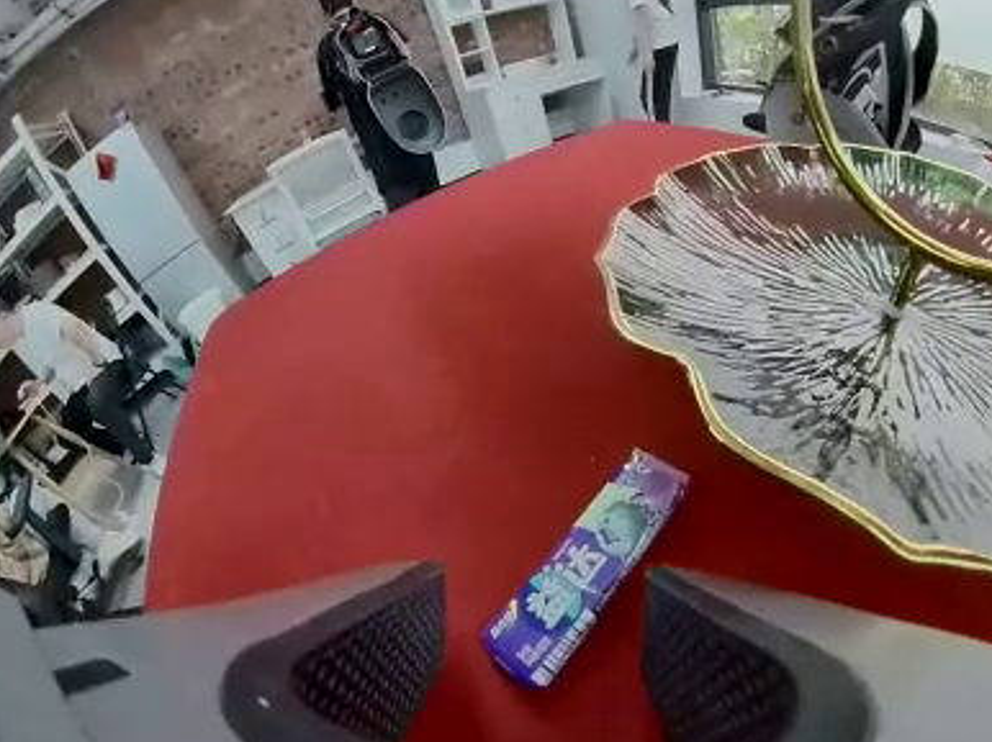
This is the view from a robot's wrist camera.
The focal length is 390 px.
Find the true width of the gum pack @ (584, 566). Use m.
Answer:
I'd estimate 0.02 metres.
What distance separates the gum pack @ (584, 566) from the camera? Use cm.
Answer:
The depth is 11 centimetres.
